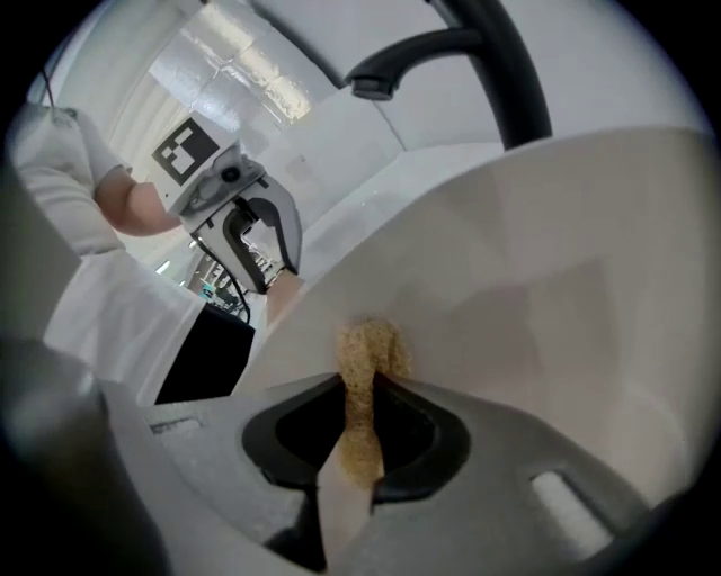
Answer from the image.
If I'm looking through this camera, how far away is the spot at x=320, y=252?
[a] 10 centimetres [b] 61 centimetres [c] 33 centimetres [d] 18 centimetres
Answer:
c
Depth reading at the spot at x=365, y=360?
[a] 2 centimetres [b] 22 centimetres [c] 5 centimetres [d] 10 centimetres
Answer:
d
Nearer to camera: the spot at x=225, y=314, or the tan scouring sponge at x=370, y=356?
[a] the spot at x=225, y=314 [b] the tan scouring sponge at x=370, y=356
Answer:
b
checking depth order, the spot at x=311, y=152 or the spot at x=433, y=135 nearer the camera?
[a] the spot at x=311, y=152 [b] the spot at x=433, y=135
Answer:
b
